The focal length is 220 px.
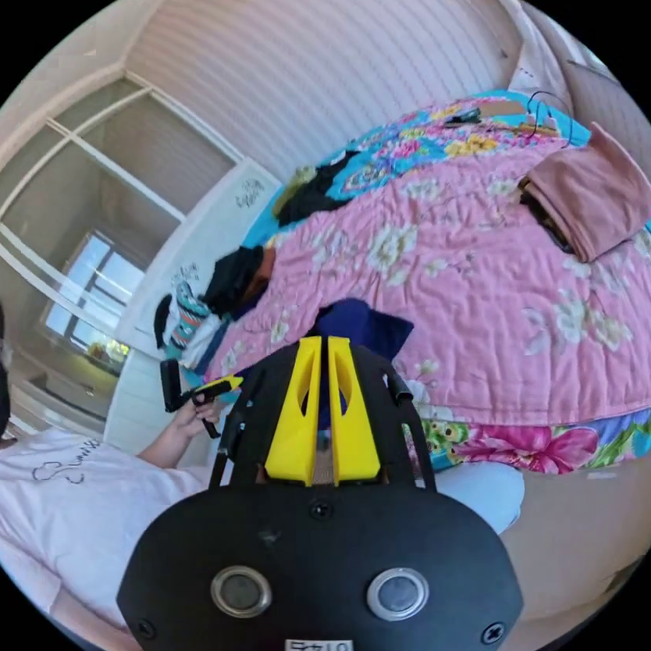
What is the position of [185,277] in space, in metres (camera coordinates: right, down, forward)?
(-0.961, -0.342, 1.314)

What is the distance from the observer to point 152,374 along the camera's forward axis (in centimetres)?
123.3

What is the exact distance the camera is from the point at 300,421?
0.233 feet

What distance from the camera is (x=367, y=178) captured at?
0.914 metres

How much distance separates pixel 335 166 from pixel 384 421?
1.577m

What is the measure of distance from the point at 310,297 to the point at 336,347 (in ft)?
1.916

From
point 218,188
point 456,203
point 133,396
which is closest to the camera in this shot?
point 456,203

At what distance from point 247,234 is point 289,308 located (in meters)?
1.302

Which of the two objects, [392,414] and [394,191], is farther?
[394,191]

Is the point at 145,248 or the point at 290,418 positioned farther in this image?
the point at 145,248

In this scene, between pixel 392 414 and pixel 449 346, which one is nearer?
pixel 392 414

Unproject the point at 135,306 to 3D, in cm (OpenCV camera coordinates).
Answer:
(-119.6, -14.0, 107.3)

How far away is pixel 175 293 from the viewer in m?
0.934

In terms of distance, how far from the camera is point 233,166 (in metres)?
1.761

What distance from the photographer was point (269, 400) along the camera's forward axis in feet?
0.257

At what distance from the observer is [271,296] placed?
87.9 cm

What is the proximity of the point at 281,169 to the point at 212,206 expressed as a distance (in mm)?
853

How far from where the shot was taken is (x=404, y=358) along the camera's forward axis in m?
0.390

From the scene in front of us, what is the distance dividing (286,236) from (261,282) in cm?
32.7

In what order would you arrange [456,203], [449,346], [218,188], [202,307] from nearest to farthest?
[449,346] → [456,203] → [202,307] → [218,188]

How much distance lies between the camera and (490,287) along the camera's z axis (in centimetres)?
33.9

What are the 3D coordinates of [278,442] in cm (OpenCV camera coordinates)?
(-1.5, 3.7, 6.4)

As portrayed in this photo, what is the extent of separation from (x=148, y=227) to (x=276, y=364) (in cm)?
194.6
